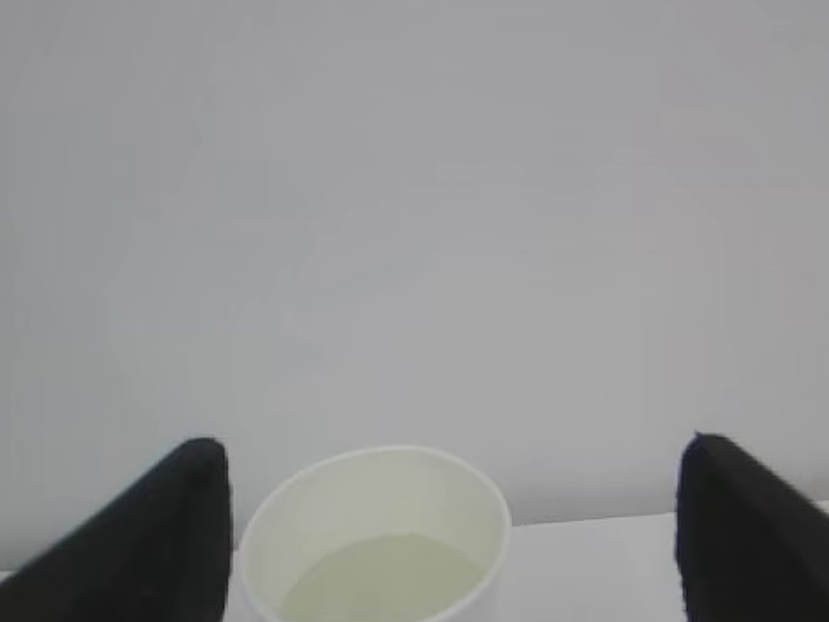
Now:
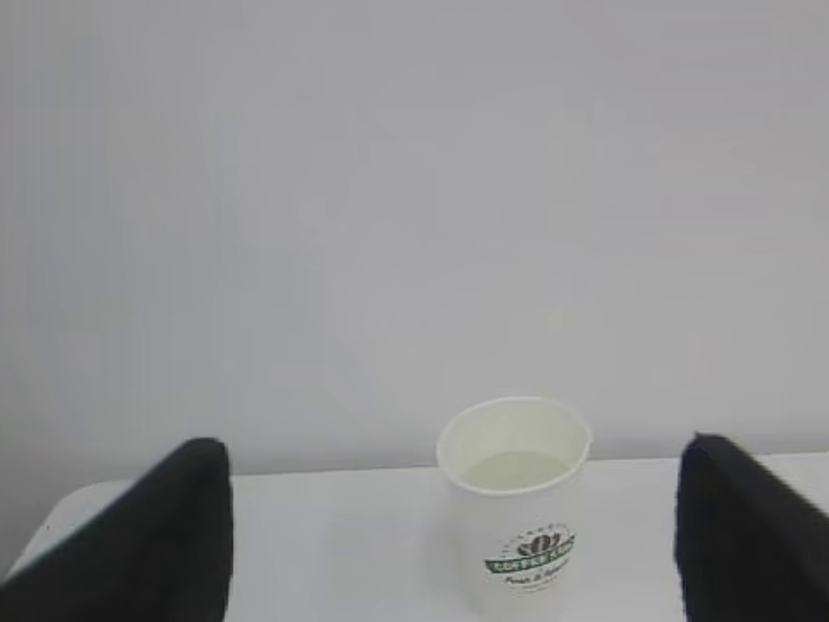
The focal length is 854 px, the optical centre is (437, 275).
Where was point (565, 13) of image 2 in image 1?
out of view
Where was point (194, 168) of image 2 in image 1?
out of view
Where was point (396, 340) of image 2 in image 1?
[207, 361]
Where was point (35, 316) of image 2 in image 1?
out of view
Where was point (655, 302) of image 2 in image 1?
[592, 294]
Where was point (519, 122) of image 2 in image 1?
[389, 8]
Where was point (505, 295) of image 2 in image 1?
[374, 287]
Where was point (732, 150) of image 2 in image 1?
[706, 61]
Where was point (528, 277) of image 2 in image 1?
[407, 260]
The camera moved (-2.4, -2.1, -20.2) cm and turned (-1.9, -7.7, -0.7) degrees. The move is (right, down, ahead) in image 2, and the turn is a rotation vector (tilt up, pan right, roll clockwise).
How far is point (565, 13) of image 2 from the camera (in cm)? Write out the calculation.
Match in image 1: out of view, so can't triangulate
Estimated depth ≈ 50.6 cm
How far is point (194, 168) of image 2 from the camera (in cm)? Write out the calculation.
Match in image 1: out of view, so can't triangulate
Estimated depth ≈ 56.4 cm
